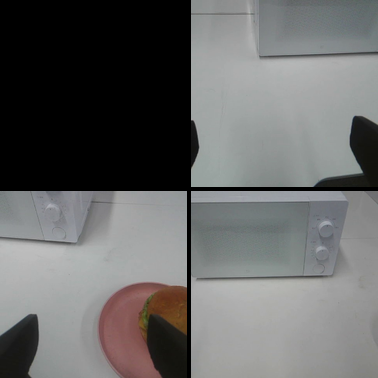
nearest pick (the spot at column 327, row 175, the microwave @ column 324, row 27): The spot at column 327, row 175.
sensor-to-spot at column 308, row 136 distance: 39.2 cm.
closer to viewer the spot at column 226, row 41 vs the spot at column 235, row 139: The spot at column 235, row 139.
